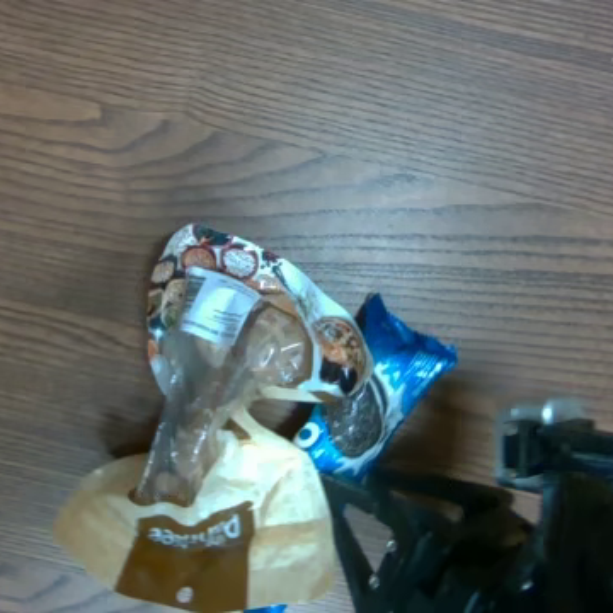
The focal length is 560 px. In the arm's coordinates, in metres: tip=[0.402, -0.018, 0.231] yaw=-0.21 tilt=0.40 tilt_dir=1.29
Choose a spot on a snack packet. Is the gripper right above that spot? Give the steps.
Snack packet: at (193, 525)
Where the gripper would land: (232, 352)
Error right in the image ≈ -0.020 m
Error up in the image ≈ -0.090 m
Image right, in the arm's axes = (cos(yaw), sin(yaw)) = (cos(-0.21), sin(-0.21)) = (0.978, -0.208)
Image up, in the arm's axes = (-sin(yaw), cos(yaw)) = (0.208, 0.978)
Move = error right × image right + error up × image up = -0.020 × (0.978, -0.208) + (-0.090) × (0.208, 0.978) = (-0.038, -0.084) m
Target = tip + move = (0.402, -0.018) + (-0.038, -0.084) = (0.364, -0.102) m
Distance to move = √((-0.038)² + (-0.084)²) = 0.092 m
Lined up (within 0.02 m)? 0.092 ≥ 0.02, so no
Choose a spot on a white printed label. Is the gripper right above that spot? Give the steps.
White printed label: at (218, 305)
Where the gripper would land: (232, 352)
Error right in the image ≈ -0.007 m
Error up in the image ≈ 0.024 m
Image right, in the arm's axes = (cos(yaw), sin(yaw)) = (cos(-0.21), sin(-0.21)) = (0.978, -0.208)
Image up, in the arm's axes = (-sin(yaw), cos(yaw)) = (0.208, 0.978)
Move = error right × image right + error up × image up = -0.007 × (0.978, -0.208) + 0.024 × (0.208, 0.978) = (-0.002, 0.025) m
Target = tip + move = (0.402, -0.018) + (-0.002, 0.025) = (0.400, 0.007) m
Distance to move = √((-0.002)² + 0.025²) = 0.025 m
Lined up (within 0.02 m)? 0.025 ≥ 0.02, so no
